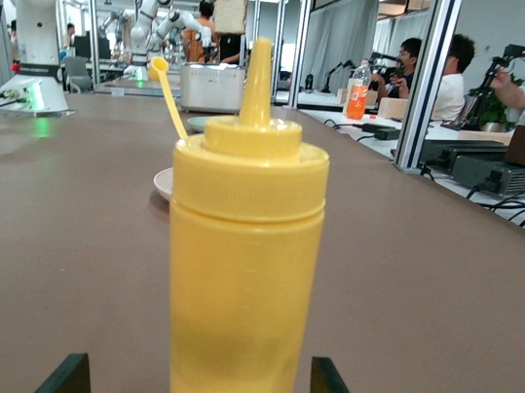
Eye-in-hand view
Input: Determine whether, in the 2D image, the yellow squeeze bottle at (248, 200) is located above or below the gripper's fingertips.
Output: above
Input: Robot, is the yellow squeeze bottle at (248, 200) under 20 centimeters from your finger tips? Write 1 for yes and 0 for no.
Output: 1
